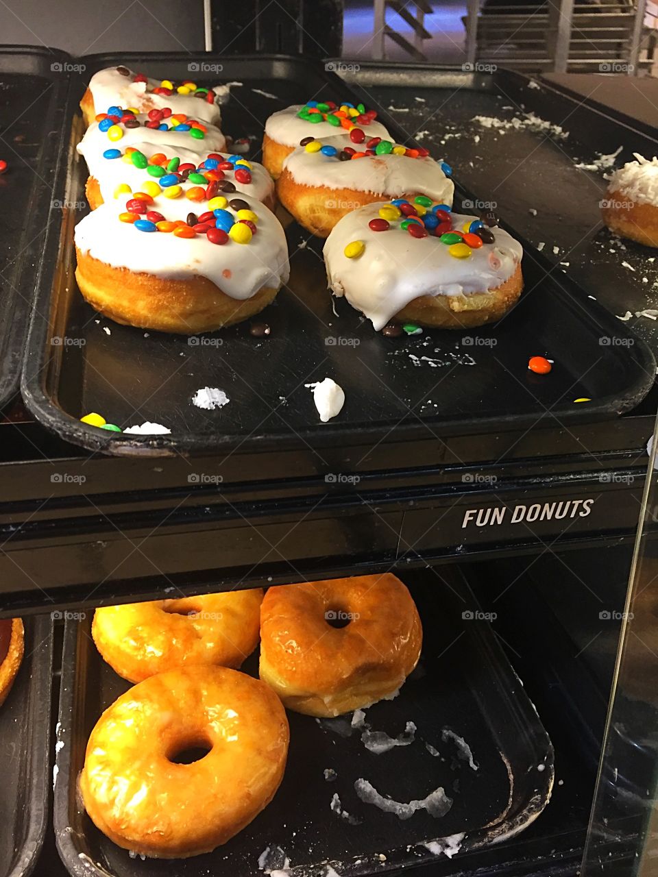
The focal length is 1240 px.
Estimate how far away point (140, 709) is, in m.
0.528
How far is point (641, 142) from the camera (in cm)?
69.1
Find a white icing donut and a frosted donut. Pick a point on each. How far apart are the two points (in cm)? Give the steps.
White icing donut: at (188, 253), depth ~ 54.0 cm
Frosted donut: at (181, 260), depth ~ 53.9 cm
Gap across the image ~ 0.5 cm
Depth gap = 54.0 - 53.9 = 0.1 cm
Total distance = sqrt(gap across the image**2 + depth gap**2) = sqrt(0.5**2 + 0.1**2) = 0.5 cm
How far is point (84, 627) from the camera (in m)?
0.594
